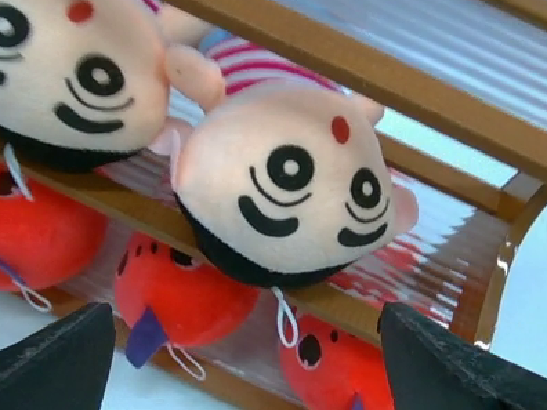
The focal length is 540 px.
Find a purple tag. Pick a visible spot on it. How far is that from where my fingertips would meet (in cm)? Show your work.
Where the fingertips would meet: at (246, 311), depth ≈ 14.9 cm
Purple tag: at (148, 337), depth ≈ 34.9 cm
Ahead = object depth - fingertip depth = 34.9 - 14.9 = 20.0 cm
Right of the fingertips ≈ -7.1 cm
Down from the fingertips ≈ 3.9 cm
Total distance = √(ahead² + right² + down²) = √(20.0² + (-7.1)² + 3.9²) = 21.6 cm
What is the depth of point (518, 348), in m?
0.50
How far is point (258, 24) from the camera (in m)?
0.22
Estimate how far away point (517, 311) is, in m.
0.52
